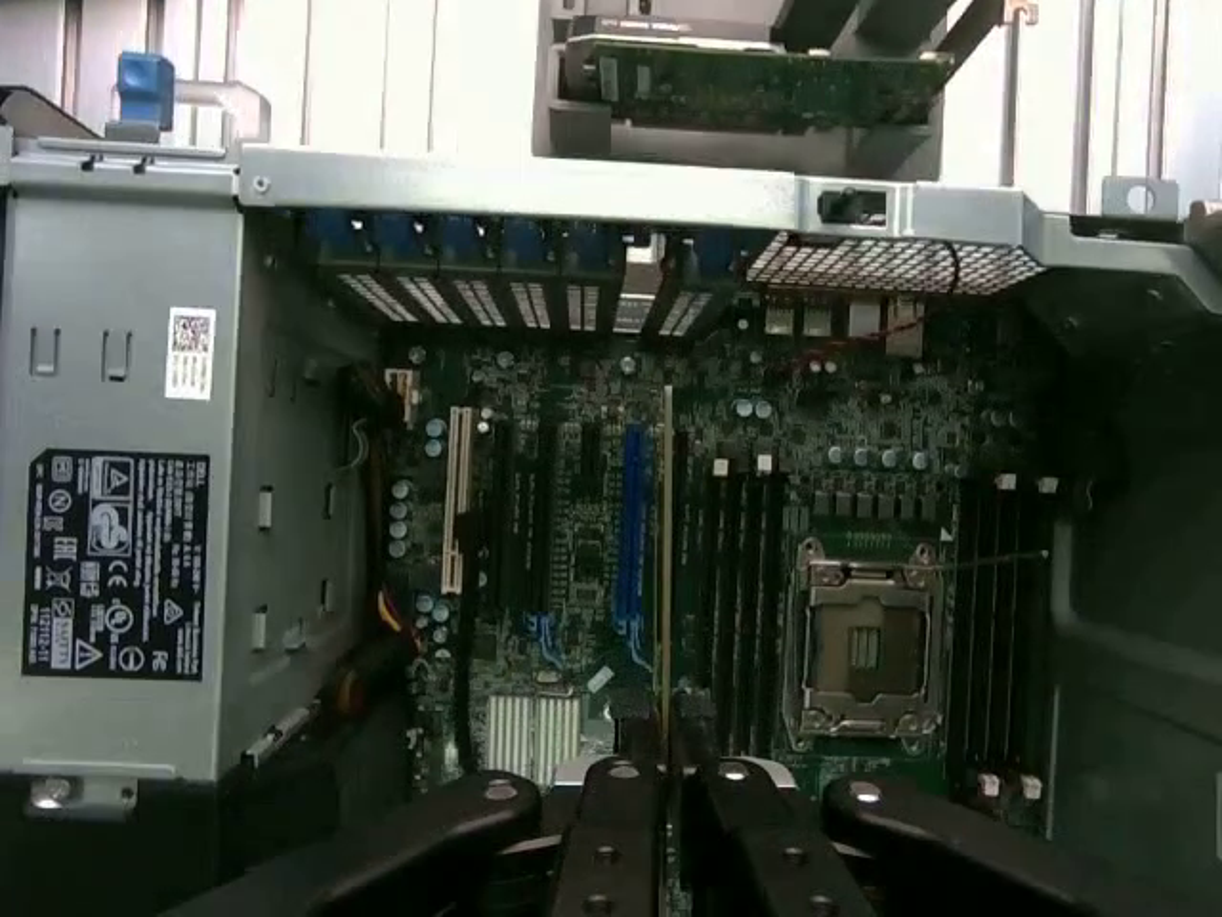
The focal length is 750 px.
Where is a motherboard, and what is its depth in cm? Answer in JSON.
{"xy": [718, 516], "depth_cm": 36.1}
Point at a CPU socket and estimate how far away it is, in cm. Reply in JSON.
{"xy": [863, 631], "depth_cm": 36.1}
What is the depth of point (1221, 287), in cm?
23.3
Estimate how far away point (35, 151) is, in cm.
20.9
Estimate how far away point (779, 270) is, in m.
0.307
